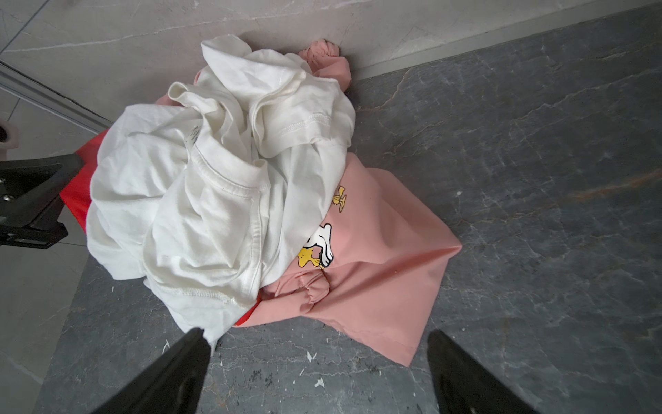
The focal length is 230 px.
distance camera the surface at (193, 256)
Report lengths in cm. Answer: ~21.3 cm
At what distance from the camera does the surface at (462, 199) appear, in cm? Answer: ~22.5 cm
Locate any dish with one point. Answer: not in the image
